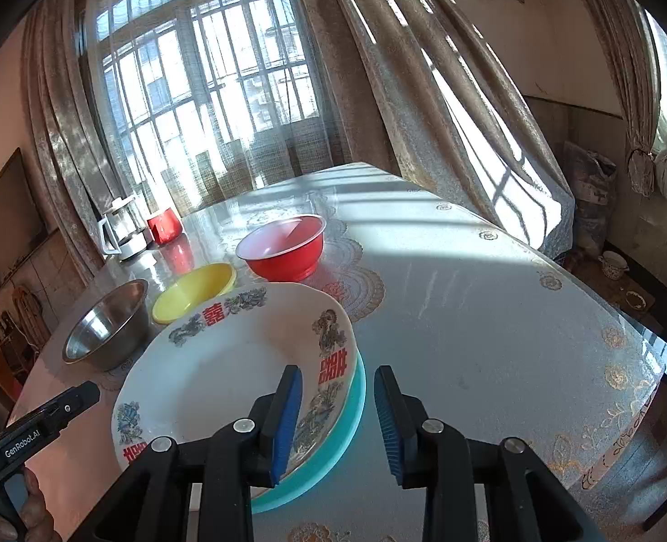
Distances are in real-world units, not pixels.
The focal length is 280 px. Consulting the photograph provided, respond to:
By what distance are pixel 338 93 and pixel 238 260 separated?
80.0 cm

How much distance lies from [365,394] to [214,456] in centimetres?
14.7

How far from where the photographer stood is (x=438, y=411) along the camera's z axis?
16.1 cm

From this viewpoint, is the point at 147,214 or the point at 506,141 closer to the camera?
the point at 506,141

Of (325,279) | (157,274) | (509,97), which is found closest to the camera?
(325,279)

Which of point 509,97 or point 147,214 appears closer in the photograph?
point 509,97

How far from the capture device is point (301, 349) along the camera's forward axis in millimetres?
195

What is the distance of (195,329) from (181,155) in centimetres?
111.8

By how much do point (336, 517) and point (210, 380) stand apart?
0.145m

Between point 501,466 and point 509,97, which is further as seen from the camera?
point 509,97

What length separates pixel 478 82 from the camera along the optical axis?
2.638 feet

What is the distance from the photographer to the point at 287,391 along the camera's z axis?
0.092 metres

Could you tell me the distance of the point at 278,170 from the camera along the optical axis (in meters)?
1.120

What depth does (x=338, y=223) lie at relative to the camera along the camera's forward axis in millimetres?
466

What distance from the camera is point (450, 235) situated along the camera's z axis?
0.355 m

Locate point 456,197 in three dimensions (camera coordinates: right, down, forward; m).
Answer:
(0.429, -0.268, 0.895)

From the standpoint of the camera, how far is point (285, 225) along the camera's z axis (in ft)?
1.262

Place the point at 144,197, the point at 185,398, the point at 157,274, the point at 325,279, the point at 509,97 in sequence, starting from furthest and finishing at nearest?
the point at 144,197, the point at 509,97, the point at 157,274, the point at 325,279, the point at 185,398

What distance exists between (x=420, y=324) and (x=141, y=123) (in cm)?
143.6

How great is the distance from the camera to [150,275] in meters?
0.502

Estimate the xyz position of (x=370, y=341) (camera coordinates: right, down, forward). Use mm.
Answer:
(32, 60, 231)

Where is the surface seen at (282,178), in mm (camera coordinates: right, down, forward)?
(-219, -402, 1143)

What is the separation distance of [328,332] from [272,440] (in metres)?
0.115
